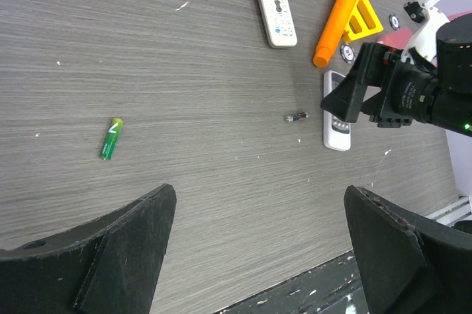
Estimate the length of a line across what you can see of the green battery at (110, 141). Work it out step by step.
True size ≈ 4.3 cm
Endpoints: (104, 159), (119, 118)
Size in pixels = √((119 − 104)² + (159 − 118)²) = 44 px
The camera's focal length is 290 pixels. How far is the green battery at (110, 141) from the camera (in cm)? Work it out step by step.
Distance from the camera = focal length × true size ÷ size in pixels = 290 × 4.3 ÷ 44 = 28.3 cm
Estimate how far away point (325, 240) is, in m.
0.442
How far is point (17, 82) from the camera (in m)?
0.253
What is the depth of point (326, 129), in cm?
46.4
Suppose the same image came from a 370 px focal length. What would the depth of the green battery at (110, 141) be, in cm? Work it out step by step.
Distance from the camera = focal length × true size ÷ size in pixels = 370 × 4.3 ÷ 44 = 36.2 cm
